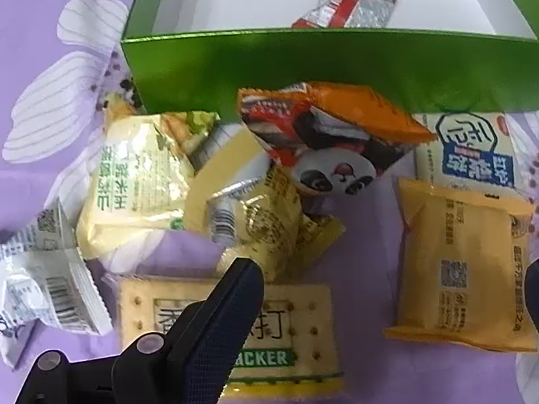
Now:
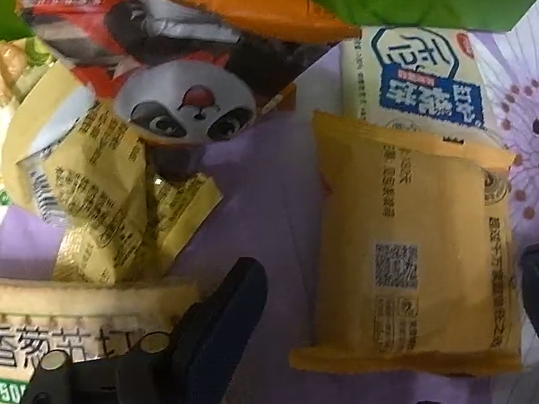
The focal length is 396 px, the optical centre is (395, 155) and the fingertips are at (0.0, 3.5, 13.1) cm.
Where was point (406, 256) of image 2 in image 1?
[459, 269]
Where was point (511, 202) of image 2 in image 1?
[533, 239]
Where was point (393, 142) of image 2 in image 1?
[452, 197]
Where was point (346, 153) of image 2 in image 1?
[421, 204]
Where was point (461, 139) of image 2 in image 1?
[497, 195]
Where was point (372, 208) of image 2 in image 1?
[438, 238]
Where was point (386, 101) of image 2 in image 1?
[447, 169]
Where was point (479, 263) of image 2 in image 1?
[506, 275]
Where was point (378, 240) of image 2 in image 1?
[442, 258]
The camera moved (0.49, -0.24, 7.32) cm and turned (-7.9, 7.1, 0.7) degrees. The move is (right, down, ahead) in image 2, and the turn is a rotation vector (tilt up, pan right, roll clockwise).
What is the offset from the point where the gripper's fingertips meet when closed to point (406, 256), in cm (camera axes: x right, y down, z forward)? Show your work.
In image 1: (459, 269)
Lens distortion: too large to triangulate
Depth: about 11.5 cm
Right of the camera = (x - centre x) * depth / focal length = (406 - 395) * 11.5 / 396 = 0.3 cm
Down from the camera = (y - centre y) * depth / focal length = (256 - 155) * 11.5 / 396 = 2.9 cm
Offset = (right, down, depth) - fingertips = (0.3, 2.9, 11.5) - (0.0, 3.5, 13.1) = (0.3, -0.6, -1.6) cm
Between the fingers? yes
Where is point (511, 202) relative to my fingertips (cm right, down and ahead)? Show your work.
In image 1: (533, 239)
Lens distortion: too large to triangulate
Depth: about 17.2 cm
Right of the camera: about 5.2 cm
Down from the camera: about 2.1 cm
Offset = (right, down, depth) - fingertips = (5.2, 2.1, 17.2) - (0.0, 3.5, 13.1) = (5.2, -1.4, 4.1) cm
Between the fingers? no
